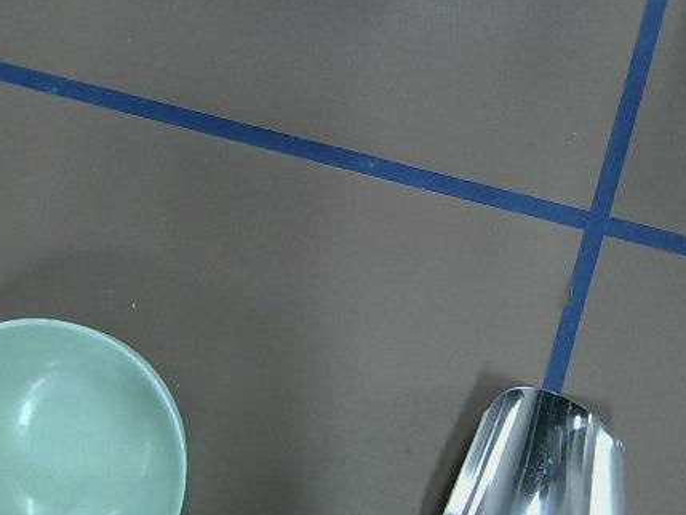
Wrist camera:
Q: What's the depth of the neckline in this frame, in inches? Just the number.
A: not in view
Q: Checking: how far is point x=37, y=248 from my camera right now, in inches? Just the number.
A: 15.2
Q: Give the pixel coordinates of the bowl.
A: x=35, y=464
Q: Give an estimate of the distance between point x=315, y=99 and point x=162, y=367. Answer in inches. Just the number.
A: 6.3
